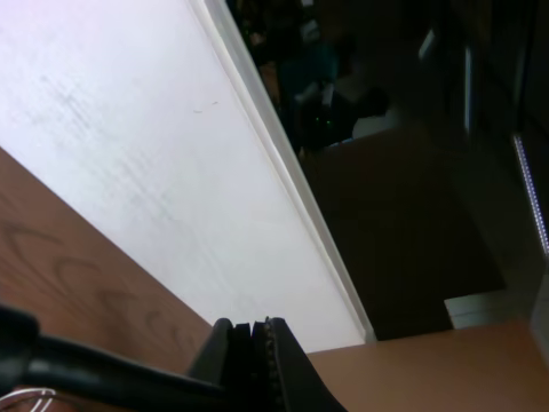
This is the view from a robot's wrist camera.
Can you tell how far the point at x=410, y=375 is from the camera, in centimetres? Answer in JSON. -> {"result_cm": 98}
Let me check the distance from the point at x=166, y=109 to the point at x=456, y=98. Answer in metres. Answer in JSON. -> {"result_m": 3.38}
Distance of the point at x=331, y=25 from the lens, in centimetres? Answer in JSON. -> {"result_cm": 285}
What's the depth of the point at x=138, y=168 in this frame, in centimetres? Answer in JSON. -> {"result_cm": 55}
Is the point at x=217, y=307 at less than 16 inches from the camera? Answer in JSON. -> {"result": false}
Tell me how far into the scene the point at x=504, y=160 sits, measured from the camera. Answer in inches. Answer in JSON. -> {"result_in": 127}
